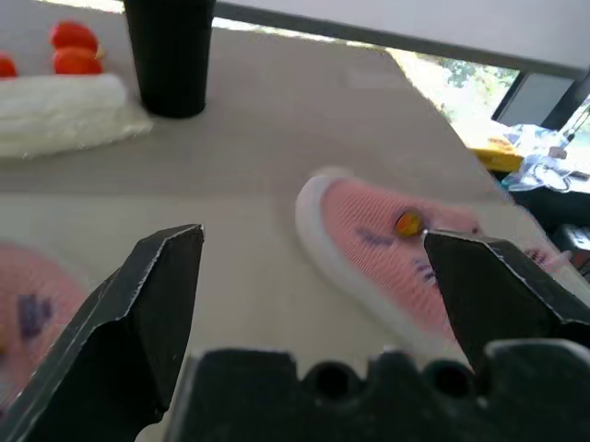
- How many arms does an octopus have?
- An octopus has eight arms.
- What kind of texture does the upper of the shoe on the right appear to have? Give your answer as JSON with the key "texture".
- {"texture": "mesh-like"}
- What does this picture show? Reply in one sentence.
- A black gripper is held over a pale tabletop with pink shoes, a black cylindrical object, a white bundle and some small red items on it.
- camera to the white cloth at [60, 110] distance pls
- About 0.294 metres
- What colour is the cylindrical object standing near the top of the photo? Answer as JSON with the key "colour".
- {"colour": "black"}
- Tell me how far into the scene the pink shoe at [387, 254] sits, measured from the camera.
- About 0.251 metres
